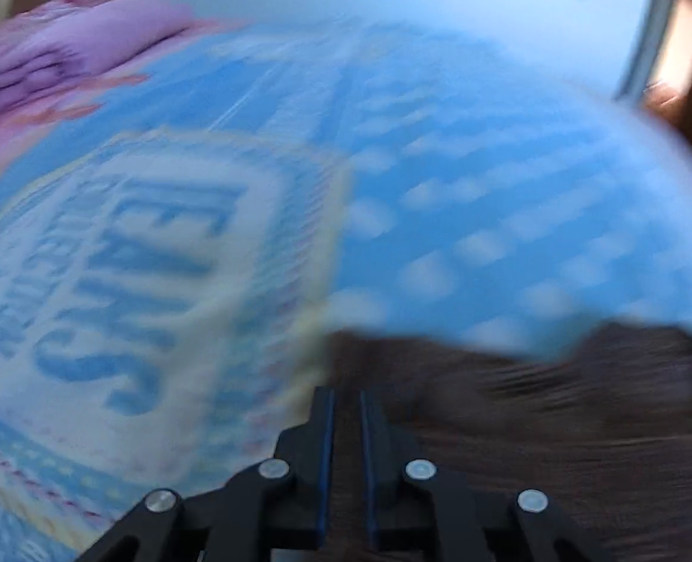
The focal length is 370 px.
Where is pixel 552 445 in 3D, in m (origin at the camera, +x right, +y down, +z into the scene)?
(0.089, 0.069, 0.127)

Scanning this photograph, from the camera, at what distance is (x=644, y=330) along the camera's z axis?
171 mm

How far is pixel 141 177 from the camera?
0.781ft

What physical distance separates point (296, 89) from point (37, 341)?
34.7 cm

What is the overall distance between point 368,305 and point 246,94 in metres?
0.300

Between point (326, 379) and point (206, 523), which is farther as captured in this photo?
point (326, 379)

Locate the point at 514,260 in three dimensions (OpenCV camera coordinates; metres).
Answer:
(0.106, -0.014, 0.214)

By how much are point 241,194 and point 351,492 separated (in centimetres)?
18.7

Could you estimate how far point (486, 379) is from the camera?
150mm

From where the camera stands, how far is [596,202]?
27.6 centimetres

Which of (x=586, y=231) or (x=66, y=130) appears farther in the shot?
(x=66, y=130)

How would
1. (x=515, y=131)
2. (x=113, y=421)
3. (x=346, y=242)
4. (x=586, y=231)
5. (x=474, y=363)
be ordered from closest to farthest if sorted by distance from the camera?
1. (x=113, y=421)
2. (x=474, y=363)
3. (x=346, y=242)
4. (x=586, y=231)
5. (x=515, y=131)

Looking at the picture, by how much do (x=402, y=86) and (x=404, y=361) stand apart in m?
0.372

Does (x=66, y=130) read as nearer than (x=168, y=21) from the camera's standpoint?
Yes

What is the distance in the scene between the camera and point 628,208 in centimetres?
27.7

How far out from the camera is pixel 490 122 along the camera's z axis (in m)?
0.359

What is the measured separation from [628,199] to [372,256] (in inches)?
11.88

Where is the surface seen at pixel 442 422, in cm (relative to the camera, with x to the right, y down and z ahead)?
(3.9, 5.6, 13.4)

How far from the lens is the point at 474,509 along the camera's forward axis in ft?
0.192

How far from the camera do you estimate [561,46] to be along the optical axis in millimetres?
1270

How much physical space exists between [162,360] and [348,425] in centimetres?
8.8

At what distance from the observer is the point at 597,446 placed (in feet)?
0.412

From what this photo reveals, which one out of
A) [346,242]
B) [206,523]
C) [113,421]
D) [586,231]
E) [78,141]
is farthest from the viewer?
[78,141]
